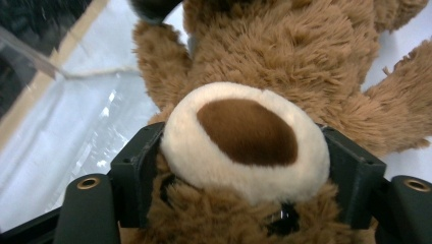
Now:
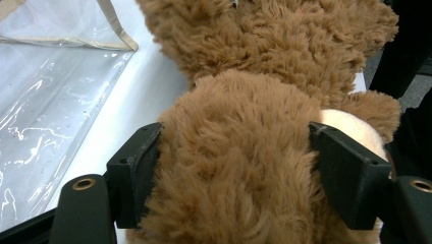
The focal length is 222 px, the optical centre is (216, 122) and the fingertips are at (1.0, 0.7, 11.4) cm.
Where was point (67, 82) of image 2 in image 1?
[130, 108]
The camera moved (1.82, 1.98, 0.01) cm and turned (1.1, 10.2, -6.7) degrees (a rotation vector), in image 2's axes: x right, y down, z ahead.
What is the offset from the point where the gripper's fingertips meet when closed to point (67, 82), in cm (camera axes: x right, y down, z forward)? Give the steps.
Same point in image 1: (130, 108)
Lens distortion: small
With the camera's turn undone = (130, 108) rotated by (-1.1, -10.2, 6.7) degrees = (83, 98)
Parallax in x = 83 − 67 = 16 px
Pixels from centre = 83 − 216 = -133 px
Depth = (focal length × move right − pixels from centre × move ahead) / parallax = (222 × 1.82 − (-133) × 0.01) / 16 = (404.04 − (-1.33)) / 16 = 405.37 / 16 = 25.3 cm
Right of the camera = (x − centre x) × depth / focal length = (67 − 216) × 25.3 / 222 = -17.0 cm
Down from the camera = (y − centre y) × depth / focal length = (82 − 122) × 25.3 / 222 = -4.6 cm
From the fingertips = (right, down, depth) − fingertips = (-17.0, -4.6, 25.3) − (1.0, 0.7, 11.4) = (-18.0, -5.3, 13.9) cm
Between the fingers? no
